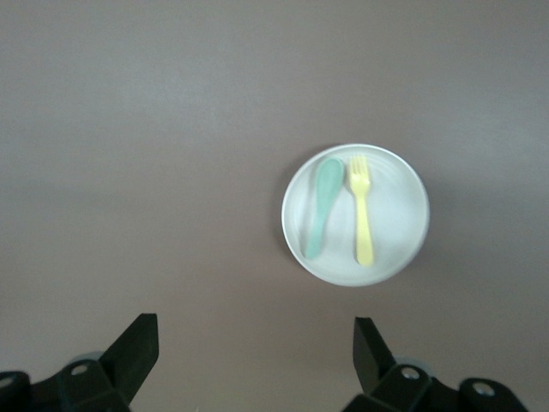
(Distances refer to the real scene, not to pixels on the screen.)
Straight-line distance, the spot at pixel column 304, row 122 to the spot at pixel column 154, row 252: 29.7 cm.
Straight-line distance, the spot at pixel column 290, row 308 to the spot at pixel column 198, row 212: 20.5 cm.
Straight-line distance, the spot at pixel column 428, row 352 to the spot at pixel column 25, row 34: 74.6 cm.
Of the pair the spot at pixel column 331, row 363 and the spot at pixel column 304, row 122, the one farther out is the spot at pixel column 331, row 363.
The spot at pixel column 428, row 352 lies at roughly 52.2 cm from the camera.
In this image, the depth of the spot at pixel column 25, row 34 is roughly 44.7 cm.
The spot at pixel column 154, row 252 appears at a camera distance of 50.8 cm.
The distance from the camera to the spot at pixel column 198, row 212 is 49.1 cm.
